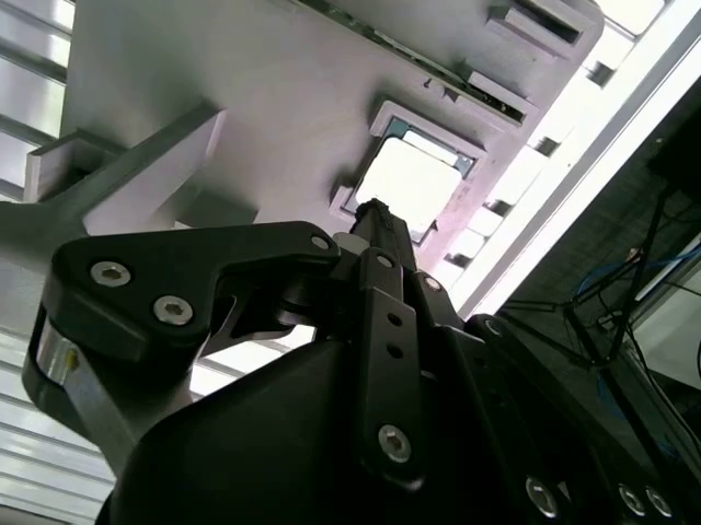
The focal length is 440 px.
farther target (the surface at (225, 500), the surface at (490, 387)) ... The surface at (490, 387)
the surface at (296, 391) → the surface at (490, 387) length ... 4.0 centimeters
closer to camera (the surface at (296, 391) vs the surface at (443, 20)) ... The surface at (296, 391)
